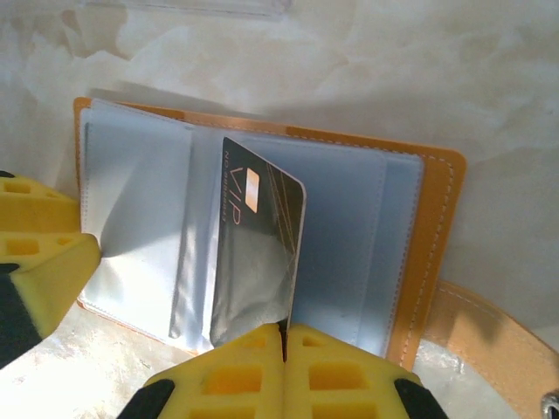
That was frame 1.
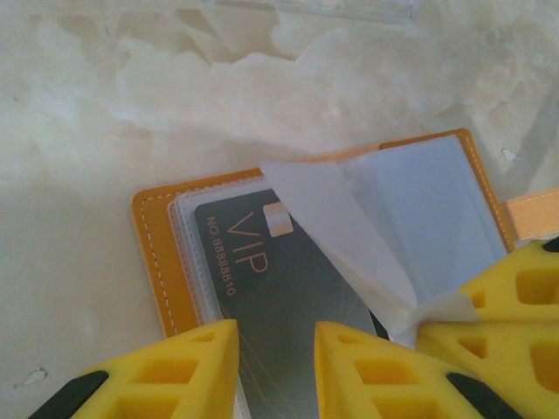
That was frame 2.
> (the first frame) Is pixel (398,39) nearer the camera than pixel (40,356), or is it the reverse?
Pixel (398,39).
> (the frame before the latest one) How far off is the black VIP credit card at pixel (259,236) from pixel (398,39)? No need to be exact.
8 centimeters.
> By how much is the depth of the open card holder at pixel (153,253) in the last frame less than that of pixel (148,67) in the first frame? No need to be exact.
4 centimeters.
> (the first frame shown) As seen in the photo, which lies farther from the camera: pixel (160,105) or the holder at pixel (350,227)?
Pixel (160,105).
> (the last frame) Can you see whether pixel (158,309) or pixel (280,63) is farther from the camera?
Pixel (280,63).
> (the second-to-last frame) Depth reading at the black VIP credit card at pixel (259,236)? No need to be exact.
11 centimeters.
